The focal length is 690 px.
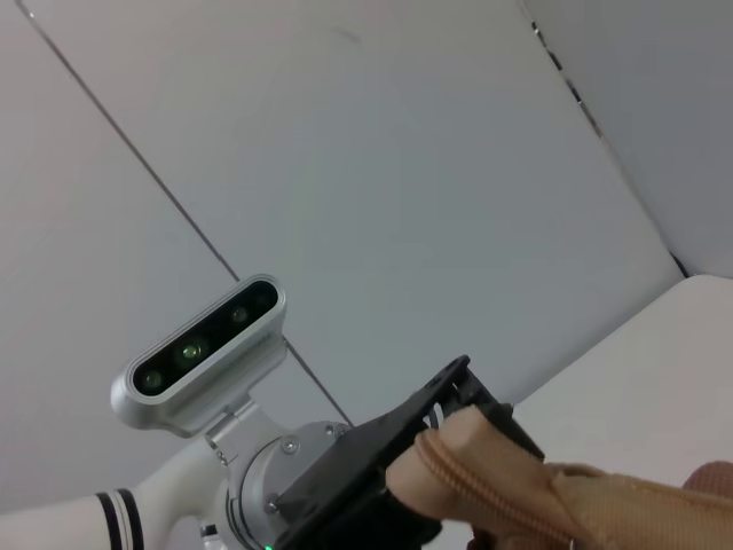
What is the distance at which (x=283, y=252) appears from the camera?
71.3cm

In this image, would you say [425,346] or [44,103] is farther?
[425,346]

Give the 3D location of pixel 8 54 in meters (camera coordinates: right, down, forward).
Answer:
(-0.334, -0.203, 0.640)

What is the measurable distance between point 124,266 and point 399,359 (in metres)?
0.298

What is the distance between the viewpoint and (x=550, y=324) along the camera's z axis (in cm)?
77.9

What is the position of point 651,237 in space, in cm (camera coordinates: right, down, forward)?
(31.2, -4.4, 78.7)

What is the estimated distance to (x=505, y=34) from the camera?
728 mm

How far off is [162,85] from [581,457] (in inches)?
20.33

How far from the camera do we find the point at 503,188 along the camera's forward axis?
2.467 ft

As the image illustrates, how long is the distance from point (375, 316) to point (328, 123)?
0.682 feet

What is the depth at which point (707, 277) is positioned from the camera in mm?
744

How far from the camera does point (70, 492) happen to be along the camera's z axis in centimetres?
69.8

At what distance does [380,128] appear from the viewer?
71.6 centimetres

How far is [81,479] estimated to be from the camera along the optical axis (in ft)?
2.296

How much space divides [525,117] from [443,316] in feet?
0.758

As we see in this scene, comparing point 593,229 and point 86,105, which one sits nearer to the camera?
point 86,105

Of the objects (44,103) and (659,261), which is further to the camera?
(659,261)

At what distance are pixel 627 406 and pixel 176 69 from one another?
525 millimetres

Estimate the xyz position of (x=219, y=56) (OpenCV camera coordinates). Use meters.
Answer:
(-0.149, -0.212, 0.674)

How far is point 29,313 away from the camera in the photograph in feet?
2.198

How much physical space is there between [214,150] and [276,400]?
26.5 centimetres
